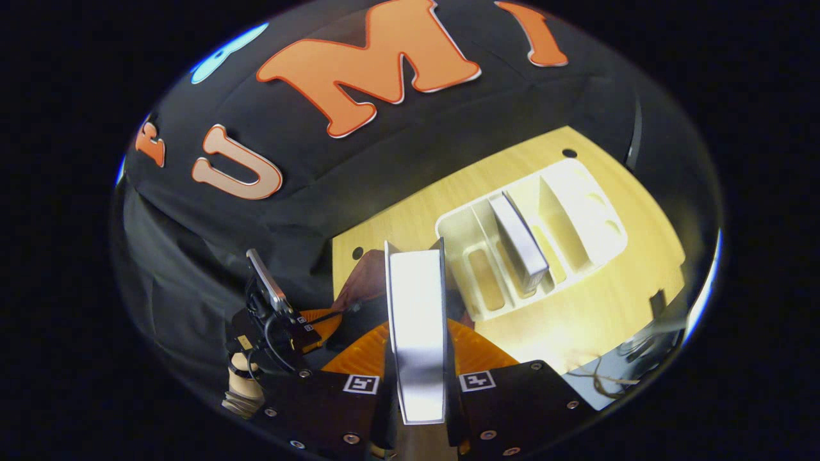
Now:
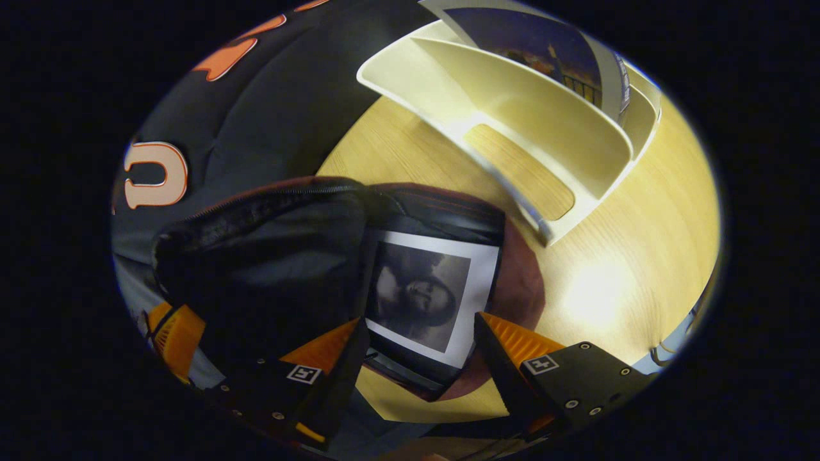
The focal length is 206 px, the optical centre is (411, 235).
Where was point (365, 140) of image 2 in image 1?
[412, 218]
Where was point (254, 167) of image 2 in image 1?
[331, 207]
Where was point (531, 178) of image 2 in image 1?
[489, 284]
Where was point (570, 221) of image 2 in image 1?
[497, 308]
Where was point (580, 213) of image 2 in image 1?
[503, 306]
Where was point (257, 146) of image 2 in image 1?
[341, 196]
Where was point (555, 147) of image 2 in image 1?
[509, 272]
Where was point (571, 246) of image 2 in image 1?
[493, 319]
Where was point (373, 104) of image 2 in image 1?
[426, 188]
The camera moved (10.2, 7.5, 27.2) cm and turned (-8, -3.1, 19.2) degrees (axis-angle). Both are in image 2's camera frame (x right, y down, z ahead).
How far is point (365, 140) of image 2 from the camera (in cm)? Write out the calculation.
Match in image 1: (412, 218)
Lens distortion: too large to triangulate
Depth ≈ 40.2 cm
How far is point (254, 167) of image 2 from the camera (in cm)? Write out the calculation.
Match in image 1: (331, 207)
Lens distortion: too large to triangulate
Depth ≈ 33.9 cm
